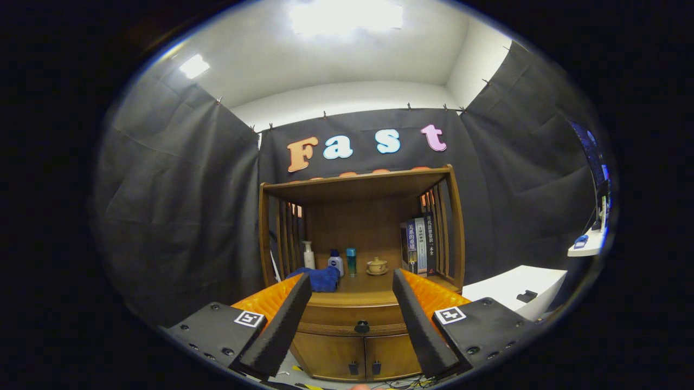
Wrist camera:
Q: Camera-to-wooden cabinet at (361, 254) range in inches?
A: ~31.3 in
Q: Which one is deeper in the image, the countertop at (368, 287) or the dark round knob at (362, 326)?
A: the countertop
Q: Checking: how far is the countertop at (368, 287) from the dark round knob at (362, 326) in inches?
A: ~7.9 in
Q: Determine whether the blue cloth at (320, 279) or the white bottle at (309, 254) is closer to the camera.
A: the blue cloth
Q: From the camera, how far is the blue cap at (334, 253) in inches?
A: ~29.4 in
Q: Between the white bottle at (309, 254) and the wooden cabinet at (361, 254), what's the distance in inches?
A: ~9.4 in
